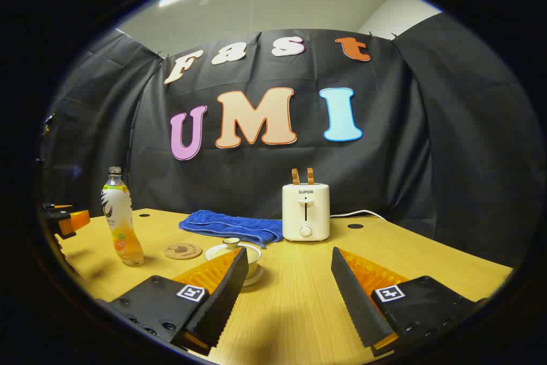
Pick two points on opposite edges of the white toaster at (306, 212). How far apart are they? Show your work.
True size ≈ 12.9 cm
Edges: (282, 212), (329, 212)
Size in pixels = 329 − 282 = 47 px
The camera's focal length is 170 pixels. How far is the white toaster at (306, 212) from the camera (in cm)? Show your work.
Distance = focal length × true size ÷ size in pixels = 170 × 12.9 ÷ 47 = 46.7 cm
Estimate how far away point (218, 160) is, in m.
0.800
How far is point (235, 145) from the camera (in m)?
0.775
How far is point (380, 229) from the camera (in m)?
0.502
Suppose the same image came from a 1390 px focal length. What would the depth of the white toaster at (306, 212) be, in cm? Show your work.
Distance = focal length × true size ÷ size in pixels = 1390 × 12.9 ÷ 47 = 381.5 cm
